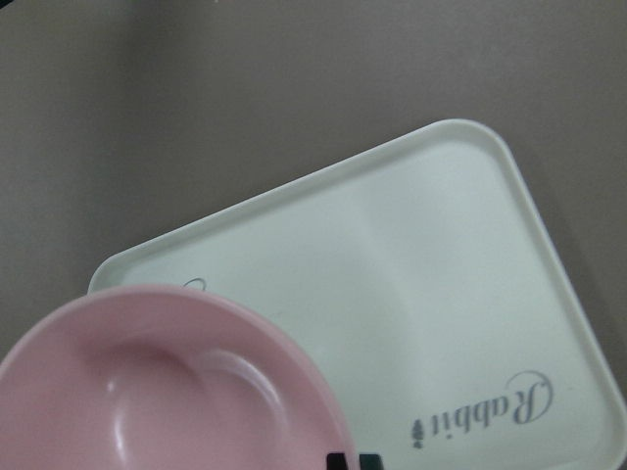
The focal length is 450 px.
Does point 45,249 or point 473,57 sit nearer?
point 473,57

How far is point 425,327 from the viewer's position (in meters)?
0.28

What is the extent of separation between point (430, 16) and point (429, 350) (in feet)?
0.70

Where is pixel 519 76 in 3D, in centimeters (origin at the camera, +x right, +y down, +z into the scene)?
(12.6, -9.7, 27.9)

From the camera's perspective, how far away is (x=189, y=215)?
327mm

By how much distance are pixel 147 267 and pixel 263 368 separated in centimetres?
15.9

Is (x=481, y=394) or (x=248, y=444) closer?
(x=248, y=444)

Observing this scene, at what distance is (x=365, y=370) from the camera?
28.5cm

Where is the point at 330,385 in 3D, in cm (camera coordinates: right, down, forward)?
(1.0, 9.7, 29.0)

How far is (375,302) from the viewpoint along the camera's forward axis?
28.8 centimetres

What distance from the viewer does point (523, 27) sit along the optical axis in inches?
11.05

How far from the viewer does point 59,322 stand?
18.1 centimetres

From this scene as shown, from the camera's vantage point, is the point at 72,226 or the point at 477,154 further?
the point at 72,226

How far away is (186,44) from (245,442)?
28.1 centimetres

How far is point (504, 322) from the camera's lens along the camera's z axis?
267 mm

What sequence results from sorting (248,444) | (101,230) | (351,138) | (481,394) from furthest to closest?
(101,230)
(351,138)
(481,394)
(248,444)

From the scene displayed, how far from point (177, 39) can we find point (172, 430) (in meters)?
0.28

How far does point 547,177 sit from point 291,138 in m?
0.16

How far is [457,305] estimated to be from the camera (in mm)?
275

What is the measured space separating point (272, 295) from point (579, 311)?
7.24 inches

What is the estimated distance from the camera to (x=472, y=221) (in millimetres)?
277

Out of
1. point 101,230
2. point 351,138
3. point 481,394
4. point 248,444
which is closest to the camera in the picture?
point 248,444

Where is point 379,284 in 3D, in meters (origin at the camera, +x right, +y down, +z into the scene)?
(0.041, 0.032, 0.288)
